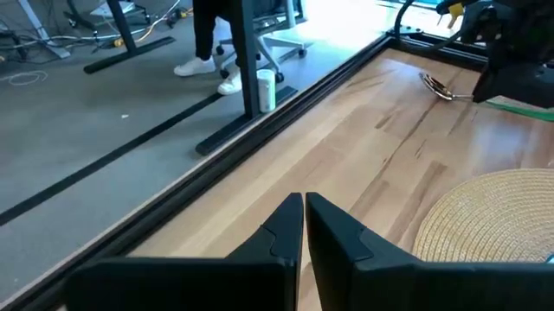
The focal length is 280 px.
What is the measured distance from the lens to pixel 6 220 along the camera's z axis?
116.4 centimetres

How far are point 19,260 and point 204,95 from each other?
1.20 meters

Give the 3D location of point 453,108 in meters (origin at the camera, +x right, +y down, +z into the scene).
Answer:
(0.270, -0.079, 0.433)

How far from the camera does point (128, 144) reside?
1.48 m

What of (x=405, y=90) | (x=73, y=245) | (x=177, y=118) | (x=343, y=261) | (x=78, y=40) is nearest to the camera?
(x=343, y=261)

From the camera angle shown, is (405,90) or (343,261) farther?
(405,90)

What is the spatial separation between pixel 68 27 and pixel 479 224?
3.40m

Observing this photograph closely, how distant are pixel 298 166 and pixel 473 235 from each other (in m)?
0.20

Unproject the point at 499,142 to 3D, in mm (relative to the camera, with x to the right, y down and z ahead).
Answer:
(296, -23, 375)

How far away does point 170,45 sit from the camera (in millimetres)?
2356

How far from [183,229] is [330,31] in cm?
254.4

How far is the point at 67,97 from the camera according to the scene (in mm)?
1831

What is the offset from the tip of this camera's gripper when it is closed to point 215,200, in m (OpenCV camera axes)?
(-0.082, 0.028, 0.207)

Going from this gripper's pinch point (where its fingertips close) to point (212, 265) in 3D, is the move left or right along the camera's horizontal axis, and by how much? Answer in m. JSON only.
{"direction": "left", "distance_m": 0.019}

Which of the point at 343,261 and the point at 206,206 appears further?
the point at 206,206

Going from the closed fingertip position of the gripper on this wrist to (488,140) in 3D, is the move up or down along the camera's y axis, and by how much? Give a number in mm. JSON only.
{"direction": "up", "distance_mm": 44}

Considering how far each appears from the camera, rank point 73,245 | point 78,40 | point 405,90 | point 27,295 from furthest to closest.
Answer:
point 78,40 > point 73,245 > point 405,90 > point 27,295

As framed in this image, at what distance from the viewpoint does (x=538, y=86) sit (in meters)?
0.31

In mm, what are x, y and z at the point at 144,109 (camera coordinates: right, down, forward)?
(-826, -302, 1702)

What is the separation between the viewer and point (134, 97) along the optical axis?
180.0 cm

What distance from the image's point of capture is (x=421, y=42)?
56.5 cm

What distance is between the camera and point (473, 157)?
356 mm

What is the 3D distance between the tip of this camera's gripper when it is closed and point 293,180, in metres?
0.23

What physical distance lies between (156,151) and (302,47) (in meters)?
1.32

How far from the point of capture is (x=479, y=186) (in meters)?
0.32

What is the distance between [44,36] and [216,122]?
6.410ft

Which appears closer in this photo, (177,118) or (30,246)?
(30,246)
